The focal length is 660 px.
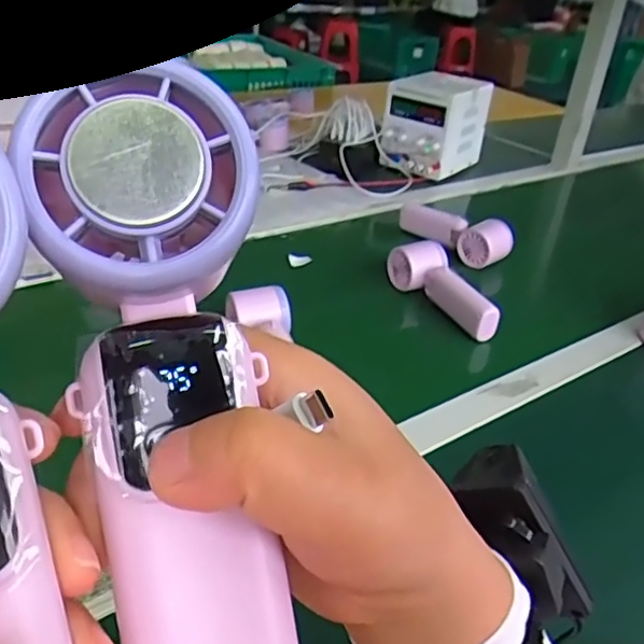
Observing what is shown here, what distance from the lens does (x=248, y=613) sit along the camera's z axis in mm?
165

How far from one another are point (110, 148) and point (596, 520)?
0.610 meters

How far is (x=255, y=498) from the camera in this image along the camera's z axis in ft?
0.464

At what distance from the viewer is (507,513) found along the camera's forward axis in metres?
0.239

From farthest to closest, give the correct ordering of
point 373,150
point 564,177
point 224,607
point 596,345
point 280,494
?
point 564,177
point 373,150
point 596,345
point 224,607
point 280,494

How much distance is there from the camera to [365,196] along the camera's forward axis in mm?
1050

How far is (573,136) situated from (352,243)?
0.509 meters

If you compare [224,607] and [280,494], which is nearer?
[280,494]

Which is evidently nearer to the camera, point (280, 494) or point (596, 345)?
point (280, 494)

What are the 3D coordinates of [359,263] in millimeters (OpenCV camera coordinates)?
(74, -116, 1305)

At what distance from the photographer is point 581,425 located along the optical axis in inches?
25.66

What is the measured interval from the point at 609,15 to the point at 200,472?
1.353 m

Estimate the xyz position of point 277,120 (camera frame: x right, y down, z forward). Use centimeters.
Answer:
(-8.2, -36.9, 120.5)

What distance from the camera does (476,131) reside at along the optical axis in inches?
49.40

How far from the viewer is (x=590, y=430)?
0.648 metres

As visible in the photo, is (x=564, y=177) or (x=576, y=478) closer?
(x=576, y=478)

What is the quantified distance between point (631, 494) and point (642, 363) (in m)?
0.199

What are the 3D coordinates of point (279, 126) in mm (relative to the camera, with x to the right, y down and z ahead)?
(-78, -360, 1215)

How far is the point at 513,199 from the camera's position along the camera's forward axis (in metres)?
1.593

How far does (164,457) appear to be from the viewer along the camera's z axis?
147mm

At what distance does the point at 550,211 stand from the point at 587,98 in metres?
0.274

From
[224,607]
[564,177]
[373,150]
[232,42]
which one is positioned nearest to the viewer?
[224,607]

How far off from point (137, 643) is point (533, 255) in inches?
63.38
